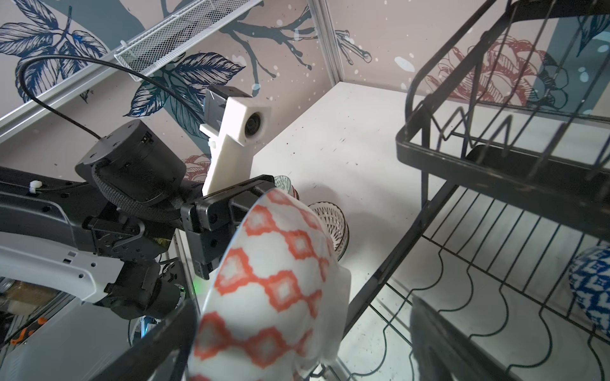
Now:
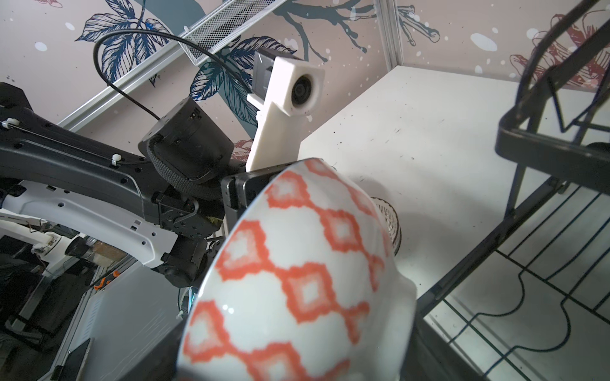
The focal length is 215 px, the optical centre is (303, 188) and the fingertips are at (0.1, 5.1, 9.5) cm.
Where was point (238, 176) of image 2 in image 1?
[198, 201]
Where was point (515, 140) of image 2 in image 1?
[407, 150]
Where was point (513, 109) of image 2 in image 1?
[403, 127]
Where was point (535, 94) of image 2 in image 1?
[416, 116]
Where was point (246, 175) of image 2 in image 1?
[205, 200]
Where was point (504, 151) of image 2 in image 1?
[404, 159]
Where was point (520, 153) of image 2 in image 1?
[416, 161]
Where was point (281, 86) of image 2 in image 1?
[235, 123]
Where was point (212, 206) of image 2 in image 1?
[160, 227]
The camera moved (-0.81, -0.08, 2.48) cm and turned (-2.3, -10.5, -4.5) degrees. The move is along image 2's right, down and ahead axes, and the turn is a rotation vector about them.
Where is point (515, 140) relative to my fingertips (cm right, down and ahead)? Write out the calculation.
Match in image 1: (407, 150)
Lens distortion: small
With the camera's turn undone = (407, 150) rotated by (2.3, 10.5, 4.5) degrees = (466, 147)
Parallax in x = 466 - 515 = -49 px
Pixels from centre = 466 - 303 = 163 px
Depth = (focal length × move right - pixels from centre × move ahead) / parallax = (215 × (-0.81) - 163 × 2.48) / (-49) = (-174.15 - 404.24) / (-49) = -578.39 / (-49) = 11.8 cm
Right of the camera = (x - centre x) × depth / focal length = (515 - 303) × 11.8 / 215 = 11.6 cm
Down from the camera = (y - centre y) × depth / focal length = (140 - 188) × 11.8 / 215 = -2.6 cm
Offset = (right, down, depth) - fingertips = (11.6, -2.6, 11.8) - (0.1, 5.1, 9.5) = (11.5, -7.7, 2.3) cm
Between the fingers? no
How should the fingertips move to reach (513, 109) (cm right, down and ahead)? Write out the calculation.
Match in image 1: (403, 127)
Lens distortion: small
With the camera's turn undone = (403, 127) rotated by (2.3, 10.5, 4.5) degrees = (463, 121)
Parallax in x = 463 - 513 = -50 px
Pixels from centre = 463 - 303 = 160 px
Depth = (focal length × move right - pixels from centre × move ahead) / parallax = (215 × (-0.81) - 160 × 2.48) / (-50) = (-174.15 - 396.8) / (-50) = -570.95 / (-50) = 11.4 cm
Right of the camera ≈ 11.2 cm
Down from the camera ≈ -3.9 cm
Offset = (right, down, depth) - fingertips = (11.2, -3.9, 11.4) - (0.1, 5.1, 9.5) = (11.1, -9.0, 1.9) cm
Between the fingers? no
